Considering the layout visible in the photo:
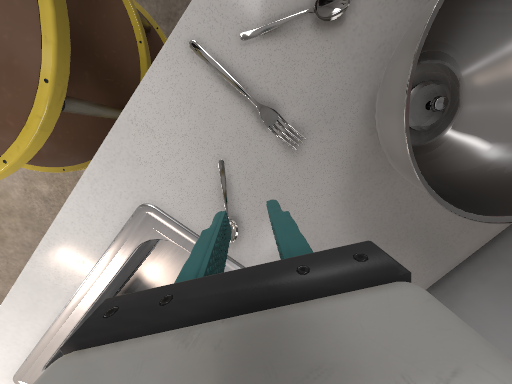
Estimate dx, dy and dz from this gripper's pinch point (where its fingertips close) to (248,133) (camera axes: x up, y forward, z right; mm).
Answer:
(112, 83, -4)

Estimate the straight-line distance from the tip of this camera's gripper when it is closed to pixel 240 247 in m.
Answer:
0.156

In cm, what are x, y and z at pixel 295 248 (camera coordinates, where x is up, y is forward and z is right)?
(-2.9, 9.4, 2.1)

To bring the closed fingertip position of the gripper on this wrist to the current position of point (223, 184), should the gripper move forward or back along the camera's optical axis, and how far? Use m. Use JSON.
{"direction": "forward", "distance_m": 0.097}

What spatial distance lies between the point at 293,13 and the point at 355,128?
172 mm

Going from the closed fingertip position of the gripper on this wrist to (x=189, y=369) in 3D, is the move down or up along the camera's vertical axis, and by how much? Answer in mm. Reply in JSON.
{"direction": "down", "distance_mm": 16}

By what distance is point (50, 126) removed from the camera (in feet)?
0.916

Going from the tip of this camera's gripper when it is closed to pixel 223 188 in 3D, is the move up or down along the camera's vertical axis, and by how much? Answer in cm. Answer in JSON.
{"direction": "up", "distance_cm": 3.0}

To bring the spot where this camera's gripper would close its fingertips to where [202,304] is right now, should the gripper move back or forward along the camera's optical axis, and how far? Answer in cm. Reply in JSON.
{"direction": "back", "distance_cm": 12.5}

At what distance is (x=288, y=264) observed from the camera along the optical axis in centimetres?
6.8

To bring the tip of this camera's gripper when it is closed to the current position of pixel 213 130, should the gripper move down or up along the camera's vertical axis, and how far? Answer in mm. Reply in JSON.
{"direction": "up", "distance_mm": 115}

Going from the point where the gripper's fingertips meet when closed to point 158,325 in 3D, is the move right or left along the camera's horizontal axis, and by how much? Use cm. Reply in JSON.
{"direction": "left", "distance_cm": 2.3}

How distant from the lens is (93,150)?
19.20 inches

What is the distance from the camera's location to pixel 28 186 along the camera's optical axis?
1.165 metres

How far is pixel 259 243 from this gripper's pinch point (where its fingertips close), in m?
0.152

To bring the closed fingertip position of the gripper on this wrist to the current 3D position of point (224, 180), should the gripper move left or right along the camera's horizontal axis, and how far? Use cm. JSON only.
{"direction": "left", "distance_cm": 4.2}

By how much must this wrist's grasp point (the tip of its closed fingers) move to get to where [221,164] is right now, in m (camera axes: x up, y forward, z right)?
(0.067, 0.091, -0.045)

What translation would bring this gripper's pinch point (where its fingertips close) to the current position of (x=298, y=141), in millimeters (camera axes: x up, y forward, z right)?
(101, 89, 72)

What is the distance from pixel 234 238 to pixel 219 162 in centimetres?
13.0
